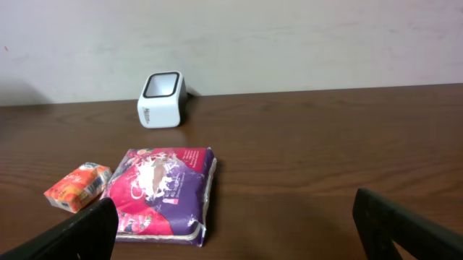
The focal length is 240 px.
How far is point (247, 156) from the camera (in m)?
0.39
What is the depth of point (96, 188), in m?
0.34
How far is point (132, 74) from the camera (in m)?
0.61
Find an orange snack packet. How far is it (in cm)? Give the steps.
Pixel: (77, 188)
Edges: (70, 173), (91, 200)
Span in the image = √((91 - 70)² + (200 - 173)²) = 34 px
Real span ≈ 5.0 cm
Distance from the camera = focal length × real span / span in the image = 240 × 5.0 / 34 = 35.3 cm
